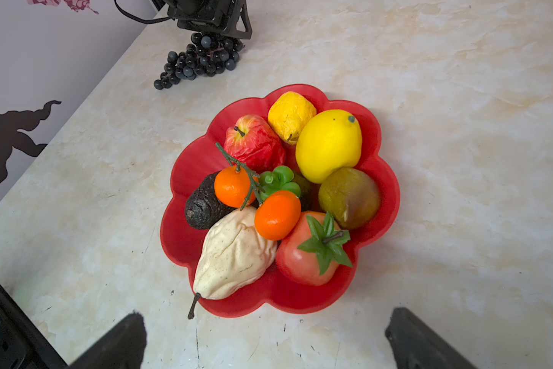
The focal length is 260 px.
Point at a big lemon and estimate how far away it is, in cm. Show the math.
Location: (331, 140)
Edges: (296, 160), (360, 127)
Apparent size = sqrt((360 - 296)^2 + (160 - 127)^2) = 72 px
Physical size ≈ 6.9 cm
Depth = focal length * physical size / apparent size = 260 * 6.9 / 72 = 24.9 cm
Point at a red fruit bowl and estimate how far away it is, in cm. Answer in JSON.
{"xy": [301, 299], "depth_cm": 21.2}
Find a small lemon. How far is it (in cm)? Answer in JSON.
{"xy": [293, 110], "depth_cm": 28.8}
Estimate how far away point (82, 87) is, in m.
0.654
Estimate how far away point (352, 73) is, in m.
0.374
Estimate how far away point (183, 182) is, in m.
0.324
